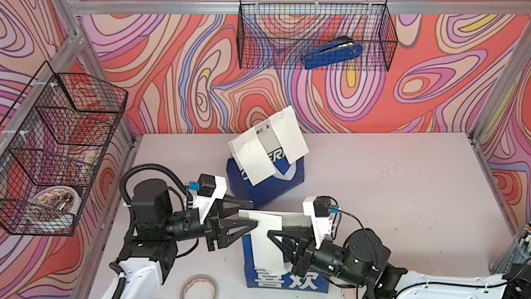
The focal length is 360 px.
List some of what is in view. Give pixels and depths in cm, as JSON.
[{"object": "beige tape roll", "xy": [199, 294], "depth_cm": 89.0}, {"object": "blue stapler in basket", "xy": [343, 48], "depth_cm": 90.3}]
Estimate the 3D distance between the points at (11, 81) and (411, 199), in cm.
101.3
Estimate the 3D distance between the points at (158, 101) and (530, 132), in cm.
108.9
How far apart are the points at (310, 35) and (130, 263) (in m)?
0.737
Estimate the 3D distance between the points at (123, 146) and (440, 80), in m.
1.052
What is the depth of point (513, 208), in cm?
108.6
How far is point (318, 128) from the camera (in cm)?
125.2
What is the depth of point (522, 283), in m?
0.472
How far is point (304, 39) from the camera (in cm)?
100.6
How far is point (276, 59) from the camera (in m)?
1.048
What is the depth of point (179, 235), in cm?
67.4
